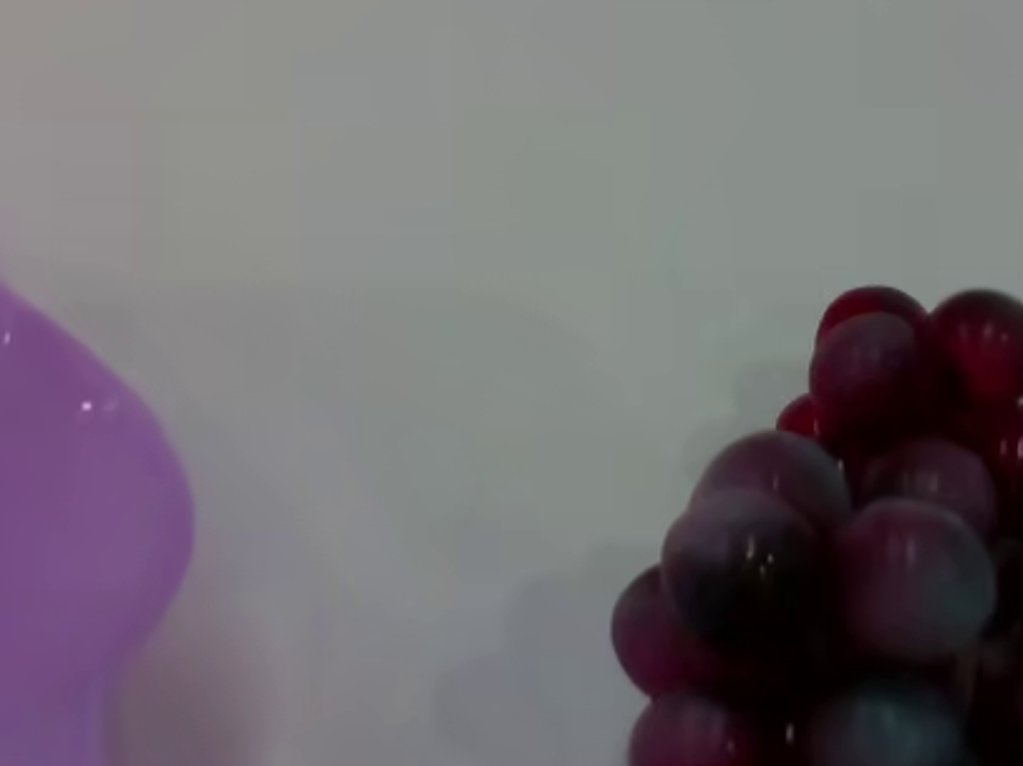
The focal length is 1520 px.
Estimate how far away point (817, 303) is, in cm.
28.6
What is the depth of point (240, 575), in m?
0.25
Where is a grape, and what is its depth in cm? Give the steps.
Location: (936, 643)
Endpoints: (915, 500), (915, 663)
Apparent size = 663 - 500 = 163 px
Actual size ≈ 2.0 cm
Depth = focal length * actual size / apparent size = 1520 * 2.0 / 163 = 18.7 cm
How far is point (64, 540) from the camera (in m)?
0.21
